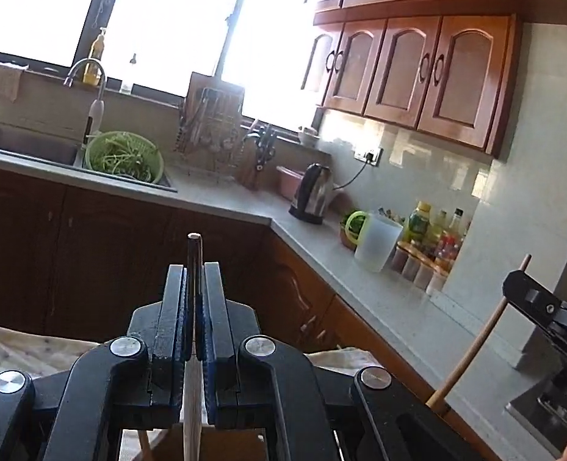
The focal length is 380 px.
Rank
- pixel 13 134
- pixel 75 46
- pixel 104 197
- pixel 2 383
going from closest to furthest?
pixel 2 383 < pixel 104 197 < pixel 13 134 < pixel 75 46

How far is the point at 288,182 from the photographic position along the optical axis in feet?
5.540

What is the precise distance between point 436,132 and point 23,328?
62.06 inches

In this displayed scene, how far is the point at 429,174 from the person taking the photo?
1435 millimetres

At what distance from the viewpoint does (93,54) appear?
131.3 centimetres

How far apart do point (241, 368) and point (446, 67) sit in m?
1.252

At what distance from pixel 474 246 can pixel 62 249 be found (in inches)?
50.06

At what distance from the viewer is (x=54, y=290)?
3.650 ft

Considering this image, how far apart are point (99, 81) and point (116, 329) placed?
1019 millimetres

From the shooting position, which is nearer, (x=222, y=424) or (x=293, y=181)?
(x=222, y=424)

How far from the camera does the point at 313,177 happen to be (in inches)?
56.62

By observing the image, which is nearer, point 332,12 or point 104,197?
point 104,197

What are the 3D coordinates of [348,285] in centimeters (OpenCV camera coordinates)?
(17.6, 14.6, 99.3)

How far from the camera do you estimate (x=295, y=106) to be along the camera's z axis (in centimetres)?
203.1

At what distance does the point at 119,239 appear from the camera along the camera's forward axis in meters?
1.144

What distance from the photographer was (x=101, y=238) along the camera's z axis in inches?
43.90

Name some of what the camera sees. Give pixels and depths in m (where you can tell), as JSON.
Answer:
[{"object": "thin silvery metal chopstick", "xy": [191, 443]}, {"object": "condiment bottles", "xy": [429, 233], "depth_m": 1.354}]

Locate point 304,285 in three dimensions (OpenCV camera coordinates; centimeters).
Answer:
(6.8, 16.5, 112.9)
